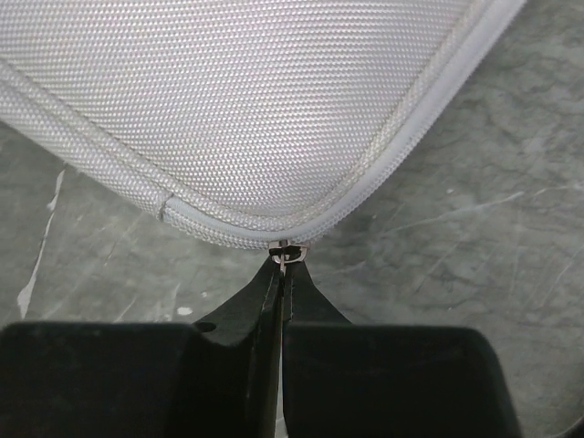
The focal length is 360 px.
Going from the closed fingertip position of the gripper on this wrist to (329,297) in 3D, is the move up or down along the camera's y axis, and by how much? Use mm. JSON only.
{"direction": "down", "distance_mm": 29}

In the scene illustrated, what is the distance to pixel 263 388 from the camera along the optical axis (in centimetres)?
6.2

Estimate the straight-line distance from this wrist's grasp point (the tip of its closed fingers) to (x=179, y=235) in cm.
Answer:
8.3

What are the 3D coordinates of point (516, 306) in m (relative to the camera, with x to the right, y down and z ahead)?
(0.139, 0.057, 0.227)

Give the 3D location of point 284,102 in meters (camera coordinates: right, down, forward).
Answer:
(-0.005, -0.036, 0.111)

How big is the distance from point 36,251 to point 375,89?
198 mm

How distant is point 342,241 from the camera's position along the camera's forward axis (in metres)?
0.211

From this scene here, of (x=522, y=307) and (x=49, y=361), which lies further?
(x=522, y=307)

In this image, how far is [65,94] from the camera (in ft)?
0.365

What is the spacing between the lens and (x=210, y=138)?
0.114 metres

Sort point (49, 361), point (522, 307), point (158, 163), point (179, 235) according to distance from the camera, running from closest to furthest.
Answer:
point (49, 361) < point (158, 163) < point (179, 235) < point (522, 307)

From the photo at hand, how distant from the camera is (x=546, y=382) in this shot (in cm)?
23.6

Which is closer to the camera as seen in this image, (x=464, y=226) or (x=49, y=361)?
(x=49, y=361)

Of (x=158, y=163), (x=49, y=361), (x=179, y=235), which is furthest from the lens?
(x=179, y=235)

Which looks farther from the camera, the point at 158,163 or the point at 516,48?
the point at 516,48

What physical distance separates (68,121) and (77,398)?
0.107m

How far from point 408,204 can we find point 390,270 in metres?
0.041

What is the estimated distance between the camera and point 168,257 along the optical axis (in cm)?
20.4

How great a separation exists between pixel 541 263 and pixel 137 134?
240mm

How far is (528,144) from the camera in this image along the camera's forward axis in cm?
21.4

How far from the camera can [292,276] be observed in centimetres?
11.6

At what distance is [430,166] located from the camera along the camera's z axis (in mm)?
210

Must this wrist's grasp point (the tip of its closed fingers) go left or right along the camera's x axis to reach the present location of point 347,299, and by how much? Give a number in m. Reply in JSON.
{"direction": "right", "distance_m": 0.034}

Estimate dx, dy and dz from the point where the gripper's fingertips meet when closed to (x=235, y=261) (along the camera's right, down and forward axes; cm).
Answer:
(-3.1, 0.7, 5.8)

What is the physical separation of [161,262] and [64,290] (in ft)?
0.185

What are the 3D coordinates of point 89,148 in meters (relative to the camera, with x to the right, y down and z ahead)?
(-0.065, -0.022, 0.111)

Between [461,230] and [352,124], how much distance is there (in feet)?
0.449
